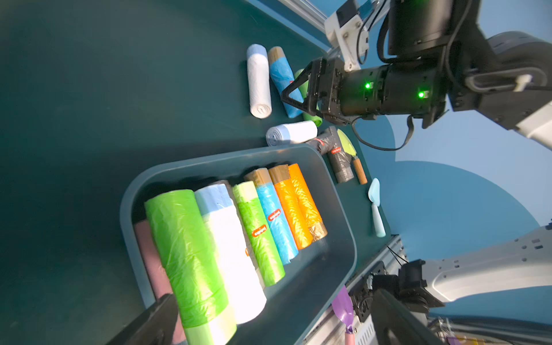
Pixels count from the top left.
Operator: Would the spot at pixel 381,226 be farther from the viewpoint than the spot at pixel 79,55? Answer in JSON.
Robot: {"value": true}
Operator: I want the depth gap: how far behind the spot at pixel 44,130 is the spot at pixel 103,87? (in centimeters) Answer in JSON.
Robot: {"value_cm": 4.4}
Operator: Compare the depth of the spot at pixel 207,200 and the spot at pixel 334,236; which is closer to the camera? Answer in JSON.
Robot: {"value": "spot at pixel 207,200"}
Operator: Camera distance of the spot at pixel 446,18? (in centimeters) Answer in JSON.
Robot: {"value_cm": 17.2}
